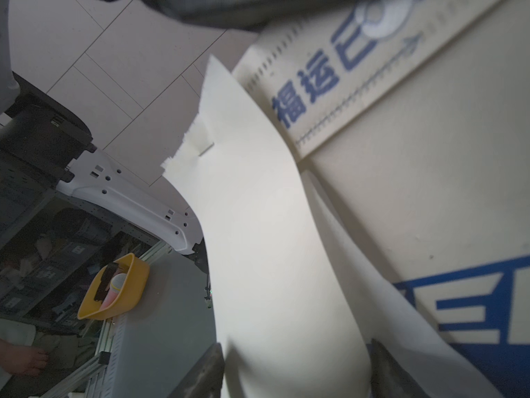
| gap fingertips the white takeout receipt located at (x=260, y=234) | 49 mm |
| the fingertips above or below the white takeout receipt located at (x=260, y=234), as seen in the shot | below |
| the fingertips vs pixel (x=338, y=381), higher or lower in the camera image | higher |
